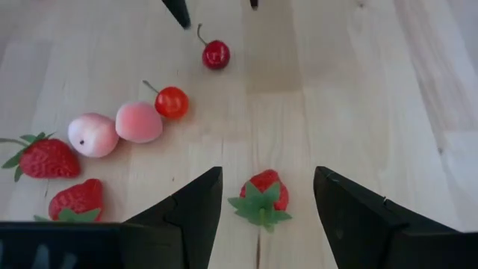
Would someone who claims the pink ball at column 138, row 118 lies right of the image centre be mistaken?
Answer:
yes
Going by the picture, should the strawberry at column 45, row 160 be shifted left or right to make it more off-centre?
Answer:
left
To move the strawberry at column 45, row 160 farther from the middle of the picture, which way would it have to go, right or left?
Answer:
left
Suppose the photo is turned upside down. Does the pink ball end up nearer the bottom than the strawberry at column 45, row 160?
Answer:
yes
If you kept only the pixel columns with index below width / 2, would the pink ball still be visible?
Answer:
yes
